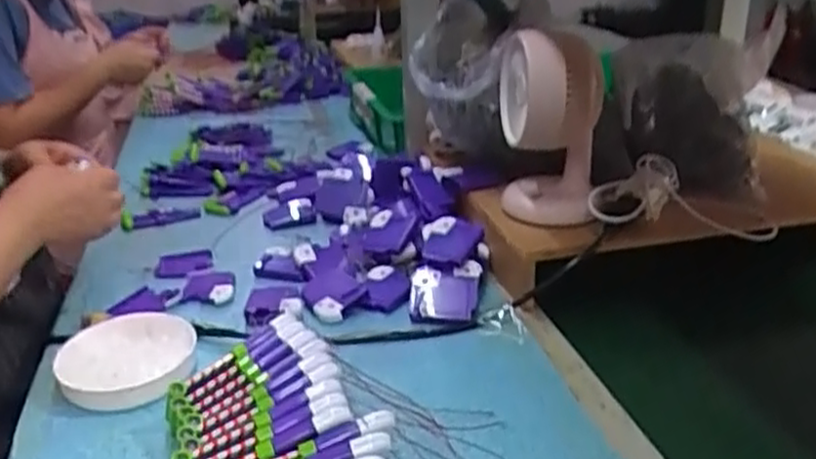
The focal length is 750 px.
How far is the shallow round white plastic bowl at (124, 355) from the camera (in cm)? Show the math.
Endpoints: (57, 382), (196, 335)
Actual span ~ 12.1 cm
Span in the image = sqrt((196 - 57)**2 + (382 - 335)**2) = 147 px
Distance = focal length * actual span / span in the image = 750 * 12.1 / 147 = 61.7 cm
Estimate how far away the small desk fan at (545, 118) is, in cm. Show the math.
Endpoints: (551, 29), (551, 226)
Actual span ~ 19.6 cm
Span in the image = 226 - 29 = 197 px
Distance = focal length * actual span / span in the image = 750 * 19.6 / 197 = 74.6 cm
